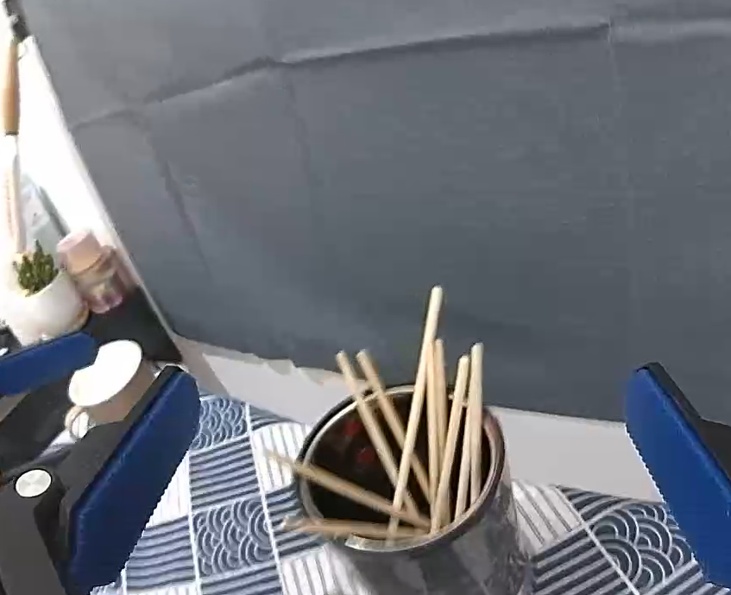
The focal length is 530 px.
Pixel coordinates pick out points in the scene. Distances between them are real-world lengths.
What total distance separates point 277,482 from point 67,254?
40.5 centimetres

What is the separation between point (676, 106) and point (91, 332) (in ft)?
2.204

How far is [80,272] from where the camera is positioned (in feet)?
2.038

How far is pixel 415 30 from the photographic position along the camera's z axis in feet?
0.860

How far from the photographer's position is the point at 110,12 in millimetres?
377

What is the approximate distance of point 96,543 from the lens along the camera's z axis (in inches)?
2.83

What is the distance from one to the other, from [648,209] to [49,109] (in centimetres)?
64.1

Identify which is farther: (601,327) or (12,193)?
(12,193)

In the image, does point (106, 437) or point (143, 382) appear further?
point (143, 382)

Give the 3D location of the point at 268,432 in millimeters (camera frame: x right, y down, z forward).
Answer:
(-95, 134, 507)

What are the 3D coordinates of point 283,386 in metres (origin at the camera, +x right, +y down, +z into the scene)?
(-0.096, 0.105, 0.612)

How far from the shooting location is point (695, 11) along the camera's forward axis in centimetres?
18.2

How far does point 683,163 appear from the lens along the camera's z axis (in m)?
0.233

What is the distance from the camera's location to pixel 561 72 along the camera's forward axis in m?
0.237

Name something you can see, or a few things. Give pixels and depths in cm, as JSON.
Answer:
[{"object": "mug", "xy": [106, 392], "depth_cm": 51.6}]

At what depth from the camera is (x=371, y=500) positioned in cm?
27.8

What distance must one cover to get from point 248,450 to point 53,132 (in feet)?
1.486

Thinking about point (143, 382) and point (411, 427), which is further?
point (143, 382)
